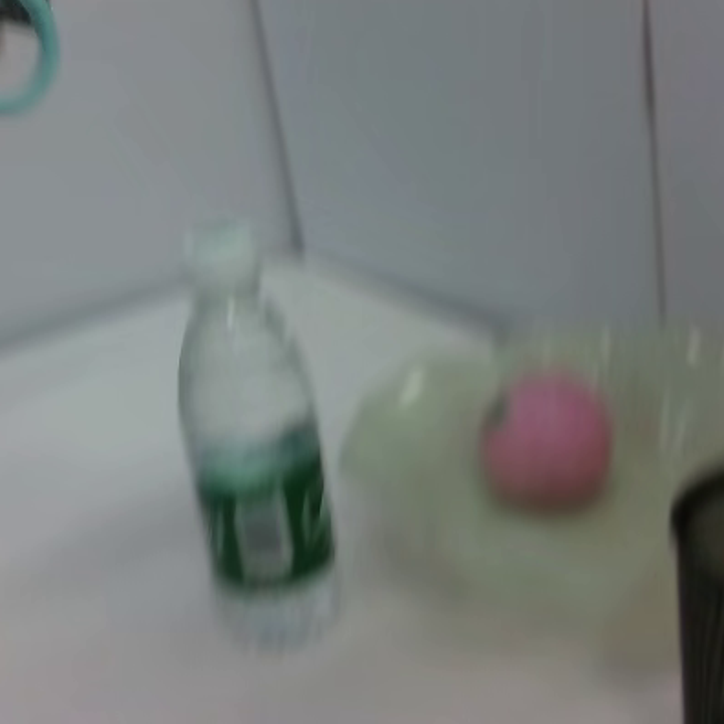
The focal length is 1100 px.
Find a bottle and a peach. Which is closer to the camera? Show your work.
Bottle: at (255, 452), depth ≈ 46.5 cm
Peach: at (545, 436), depth ≈ 53.4 cm
Depths: 46.5 < 53.4
Closer to the camera: bottle
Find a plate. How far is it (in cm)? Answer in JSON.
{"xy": [437, 452], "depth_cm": 58.8}
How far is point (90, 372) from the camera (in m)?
0.847
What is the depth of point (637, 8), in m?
0.576
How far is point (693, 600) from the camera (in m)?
0.340
